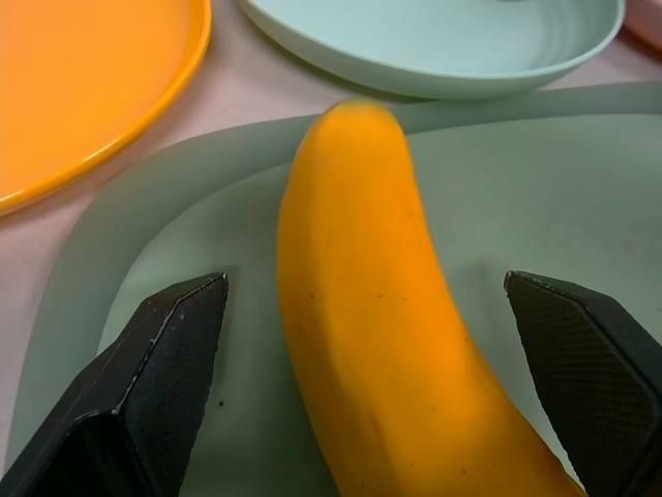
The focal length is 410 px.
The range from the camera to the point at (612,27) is 162mm.
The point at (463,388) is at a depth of 76mm.
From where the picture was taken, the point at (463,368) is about 79mm away.
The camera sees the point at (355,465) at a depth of 74mm.
